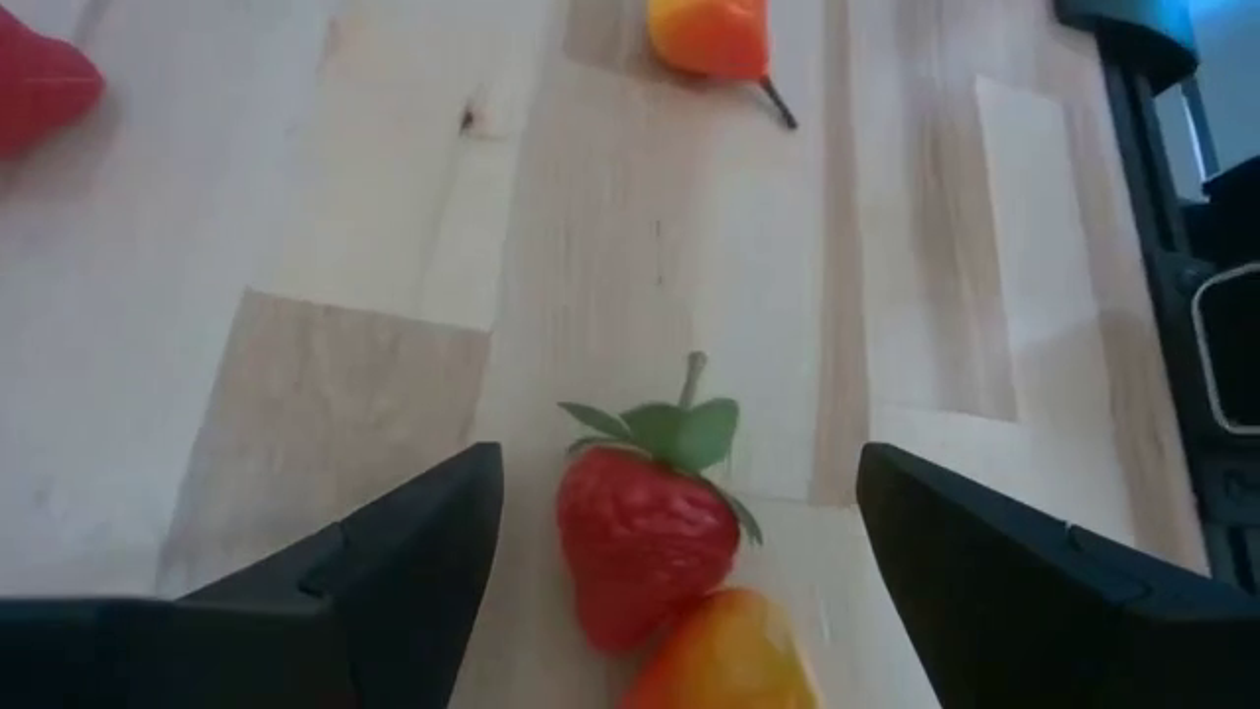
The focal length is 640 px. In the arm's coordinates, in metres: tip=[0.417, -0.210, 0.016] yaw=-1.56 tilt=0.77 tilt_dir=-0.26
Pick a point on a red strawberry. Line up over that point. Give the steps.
Red strawberry: pixel (640, 530)
Going straight down, the gripper lands at: (693, 471)
Offset right in the picture ≈ -0.011 m
Offset up in the picture ≈ -0.011 m
Picture right, in the arm's axes = (cos(yaw), sin(yaw)) = (cos(-1.56), sin(-1.56)) = (0.011, -1.000)
Picture up, in the arm's axes = (-sin(yaw), cos(yaw)) = (1.000, 0.011)
Move = offset right * picture right + offset up * picture up = -0.011 * (0.011, -1.000) + (-0.011) * (1.000, 0.011) = (-0.011, 0.011) m
Target = tip + move = (0.417, -0.210) + (-0.011, 0.011) = (0.406, -0.199) m
Distance to move = sqrt((-0.011)^2 + 0.011^2) = 0.016 m
Lined up to begin with (within 0.02 m)? 0.016 < 0.02, so yes
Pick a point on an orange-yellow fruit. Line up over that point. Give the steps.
Orange-yellow fruit: pixel (727, 652)
Going straight down, the gripper lands at: (693, 471)
Offset right in the picture ≈ 0.003 m
Offset up in the picture ≈ -0.029 m
Picture right, in the arm's axes = (cos(yaw), sin(yaw)) = (cos(-1.56), sin(-1.56)) = (0.011, -1.000)
Picture up, in the arm's axes = (-sin(yaw), cos(yaw)) = (1.000, 0.011)
Move = offset right * picture right + offset up * picture up = 0.003 * (0.011, -1.000) + (-0.029) * (1.000, 0.011) = (-0.029, -0.003) m
Target = tip + move = (0.417, -0.210) + (-0.029, -0.003) = (0.388, -0.213) m
Distance to move = sqrt((-0.029)^2 + (-0.003)^2) = 0.029 m
Lined up to begin with (within 0.02 m)? 0.029 >= 0.02, so no
